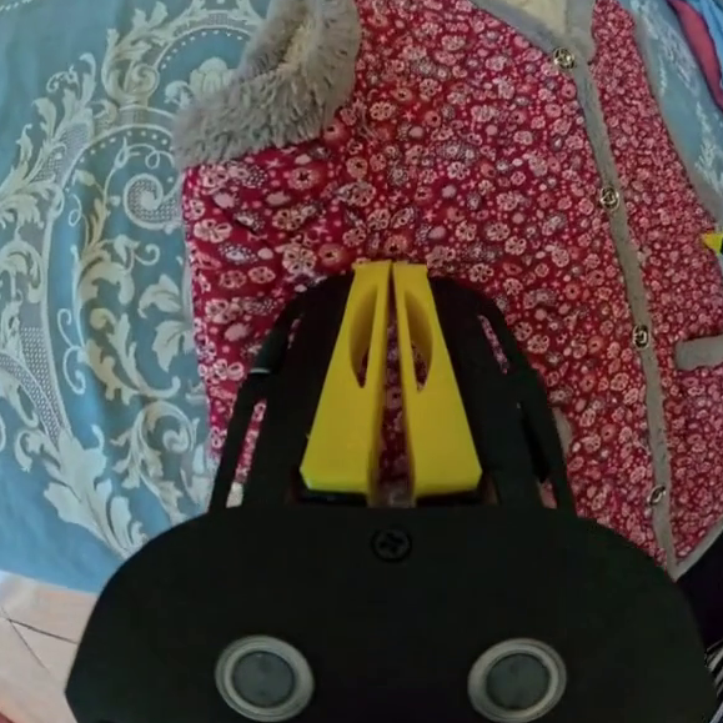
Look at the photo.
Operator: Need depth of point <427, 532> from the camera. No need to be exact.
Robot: The z-distance from the camera to point <427, 532> is 55 mm.
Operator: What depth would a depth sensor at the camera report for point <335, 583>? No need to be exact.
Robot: Relative to the camera, point <335, 583> sits at a depth of 51 mm.
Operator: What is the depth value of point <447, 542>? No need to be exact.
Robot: Point <447, 542> sits 54 mm from the camera.
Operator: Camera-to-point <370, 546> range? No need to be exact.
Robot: The depth of point <370, 546> is 55 mm.
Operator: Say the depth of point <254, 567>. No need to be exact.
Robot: The z-distance from the camera to point <254, 567> is 53 mm.
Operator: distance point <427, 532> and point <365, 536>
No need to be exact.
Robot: Going straight from point <427, 532> to point <365, 536> covers 10 mm.
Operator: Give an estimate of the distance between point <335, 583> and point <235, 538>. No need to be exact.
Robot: The estimated distance from point <235, 538> to point <335, 583> is 18 mm.
